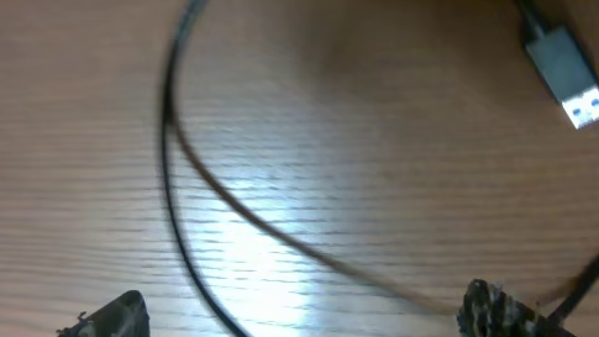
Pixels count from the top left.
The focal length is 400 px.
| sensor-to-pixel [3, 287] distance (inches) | 8.4 |
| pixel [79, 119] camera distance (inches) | 7.1 |
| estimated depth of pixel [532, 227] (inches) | 6.6 |
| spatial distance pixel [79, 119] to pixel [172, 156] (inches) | 1.8 |
